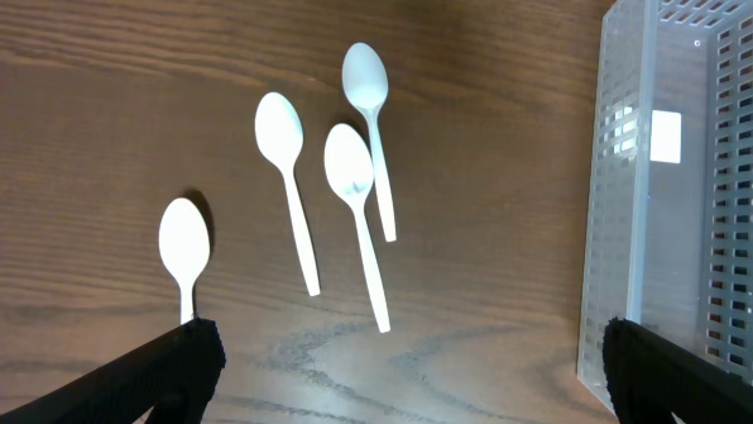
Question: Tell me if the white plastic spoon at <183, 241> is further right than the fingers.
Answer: no

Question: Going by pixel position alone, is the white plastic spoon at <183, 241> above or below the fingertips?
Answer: above

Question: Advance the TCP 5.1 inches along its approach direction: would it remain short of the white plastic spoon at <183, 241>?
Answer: yes

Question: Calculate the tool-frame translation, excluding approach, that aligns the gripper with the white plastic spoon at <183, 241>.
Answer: 6.9 inches to the left; 4.0 inches down

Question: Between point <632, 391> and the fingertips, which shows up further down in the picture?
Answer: point <632, 391>

